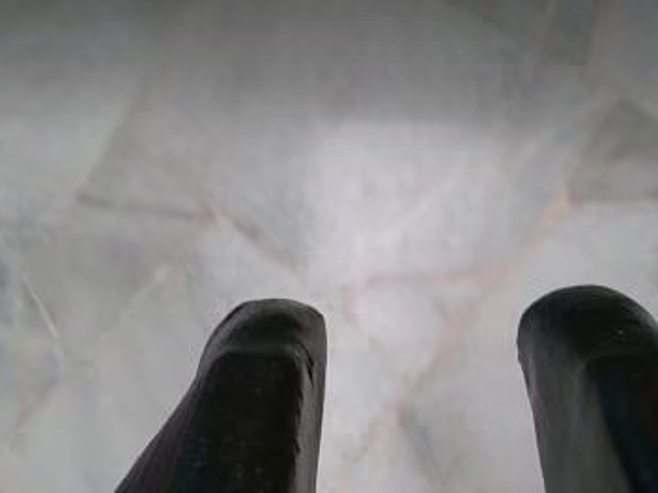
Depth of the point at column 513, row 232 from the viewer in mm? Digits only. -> 649
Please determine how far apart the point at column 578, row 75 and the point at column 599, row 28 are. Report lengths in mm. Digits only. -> 43
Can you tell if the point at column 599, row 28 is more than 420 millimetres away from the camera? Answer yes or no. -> yes
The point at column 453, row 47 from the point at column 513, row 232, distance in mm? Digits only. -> 175
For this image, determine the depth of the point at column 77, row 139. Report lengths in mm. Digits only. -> 801
